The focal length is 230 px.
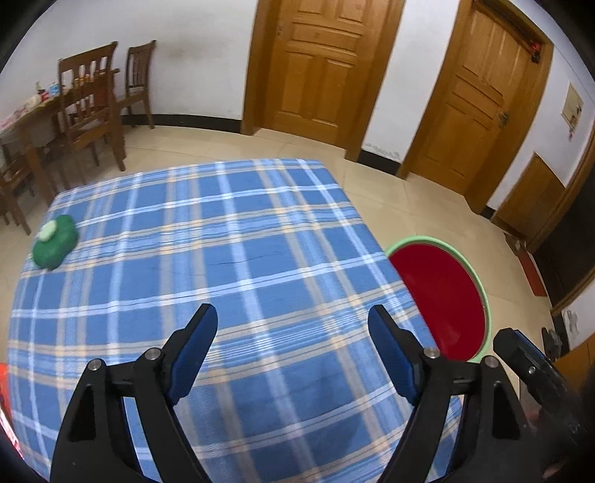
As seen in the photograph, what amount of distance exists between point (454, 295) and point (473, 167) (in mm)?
2017

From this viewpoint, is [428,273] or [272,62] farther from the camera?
[272,62]

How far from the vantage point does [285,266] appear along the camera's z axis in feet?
0.832

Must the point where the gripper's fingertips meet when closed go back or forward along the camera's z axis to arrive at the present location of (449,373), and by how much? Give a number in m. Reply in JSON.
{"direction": "back", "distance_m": 0.074}

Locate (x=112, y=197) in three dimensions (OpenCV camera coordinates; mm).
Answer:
(-301, -80, 282)

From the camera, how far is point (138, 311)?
0.186 metres

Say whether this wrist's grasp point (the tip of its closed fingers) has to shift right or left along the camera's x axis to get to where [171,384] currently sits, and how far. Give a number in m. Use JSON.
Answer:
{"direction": "left", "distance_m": 0.041}

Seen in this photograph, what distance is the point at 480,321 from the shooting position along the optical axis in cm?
28.6

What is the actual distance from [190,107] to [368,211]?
1.732m

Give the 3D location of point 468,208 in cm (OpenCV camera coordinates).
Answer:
(164.3, -35.1, 168.7)

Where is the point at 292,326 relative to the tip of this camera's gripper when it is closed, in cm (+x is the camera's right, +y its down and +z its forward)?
(-0.2, 4.2, 7.8)

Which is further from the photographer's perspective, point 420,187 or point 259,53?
point 420,187

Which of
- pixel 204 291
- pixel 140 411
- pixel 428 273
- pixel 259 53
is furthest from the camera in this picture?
pixel 259 53

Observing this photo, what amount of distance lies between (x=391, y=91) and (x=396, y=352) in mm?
1719

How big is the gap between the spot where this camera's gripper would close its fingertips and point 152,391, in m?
0.093

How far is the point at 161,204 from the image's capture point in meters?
0.287

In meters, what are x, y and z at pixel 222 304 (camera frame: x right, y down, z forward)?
(-0.071, 0.057, 0.212)

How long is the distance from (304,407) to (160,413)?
6.10 inches

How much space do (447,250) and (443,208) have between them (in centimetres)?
154.1

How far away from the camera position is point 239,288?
8.95 inches

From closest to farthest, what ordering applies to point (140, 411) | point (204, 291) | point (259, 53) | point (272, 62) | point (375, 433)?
point (140, 411) < point (375, 433) < point (204, 291) < point (259, 53) < point (272, 62)

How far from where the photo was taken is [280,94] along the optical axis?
1.610 metres

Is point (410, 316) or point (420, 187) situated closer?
point (410, 316)

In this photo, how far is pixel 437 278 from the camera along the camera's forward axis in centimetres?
40.4

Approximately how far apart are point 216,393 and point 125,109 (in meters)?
2.715

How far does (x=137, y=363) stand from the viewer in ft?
0.194

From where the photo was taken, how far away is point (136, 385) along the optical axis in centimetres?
4.9
